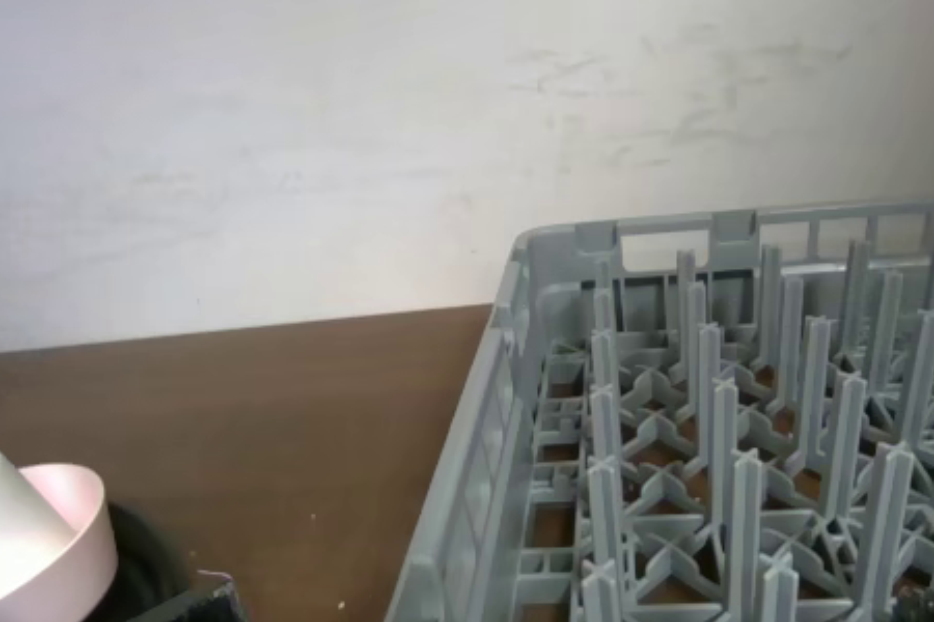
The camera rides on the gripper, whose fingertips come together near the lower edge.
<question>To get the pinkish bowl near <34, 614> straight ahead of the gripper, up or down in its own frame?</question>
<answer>down</answer>
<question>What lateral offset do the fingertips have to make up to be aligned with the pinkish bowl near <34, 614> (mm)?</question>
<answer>left 232mm</answer>
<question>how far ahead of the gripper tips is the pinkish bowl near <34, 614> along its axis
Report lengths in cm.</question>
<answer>14.7cm</answer>
